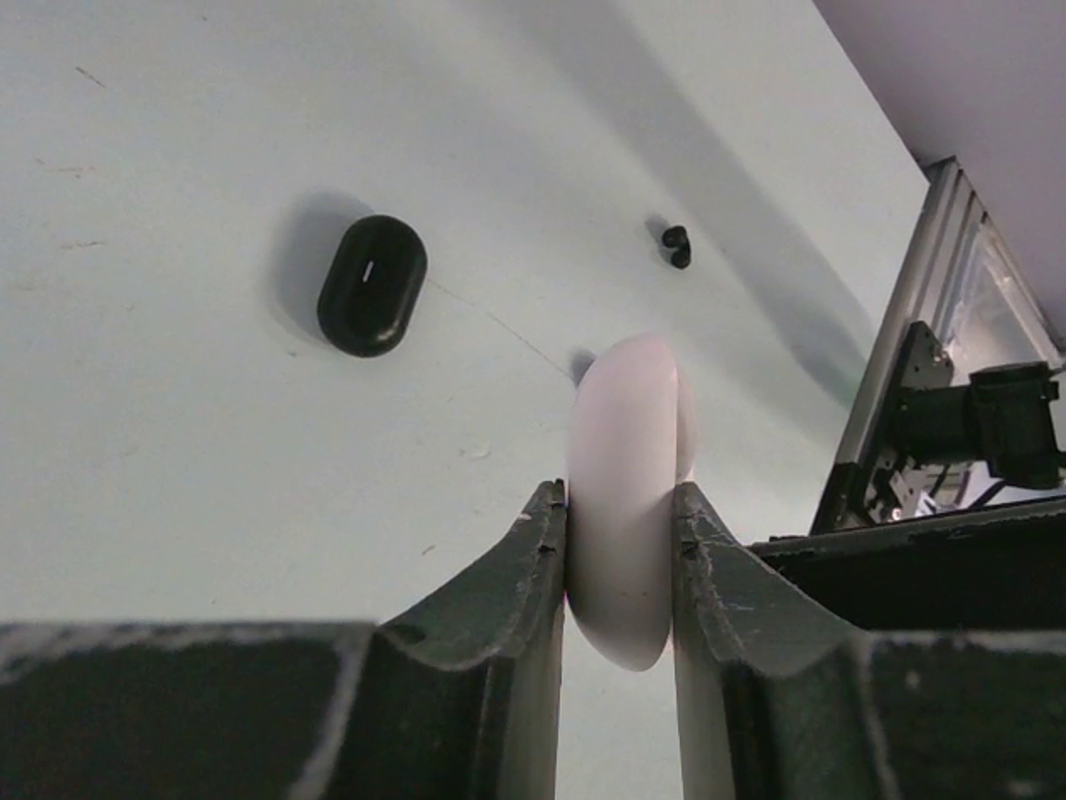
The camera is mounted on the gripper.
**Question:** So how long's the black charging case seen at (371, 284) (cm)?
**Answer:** around 6.5 cm

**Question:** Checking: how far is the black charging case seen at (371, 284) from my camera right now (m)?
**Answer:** around 0.315 m

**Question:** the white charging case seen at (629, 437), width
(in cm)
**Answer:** around 2.0 cm

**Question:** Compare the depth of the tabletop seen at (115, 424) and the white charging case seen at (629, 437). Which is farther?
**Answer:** the tabletop

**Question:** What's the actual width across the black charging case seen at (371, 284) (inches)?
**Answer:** around 1.5 in

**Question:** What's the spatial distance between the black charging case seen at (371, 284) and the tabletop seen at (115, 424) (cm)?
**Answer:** around 11.0 cm

